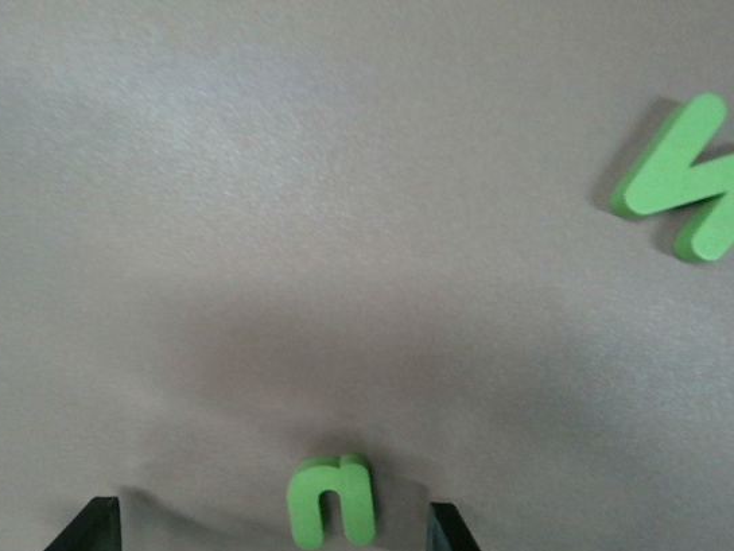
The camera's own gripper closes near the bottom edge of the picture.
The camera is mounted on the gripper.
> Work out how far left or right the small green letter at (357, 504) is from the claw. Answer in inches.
Right: 1.0in.
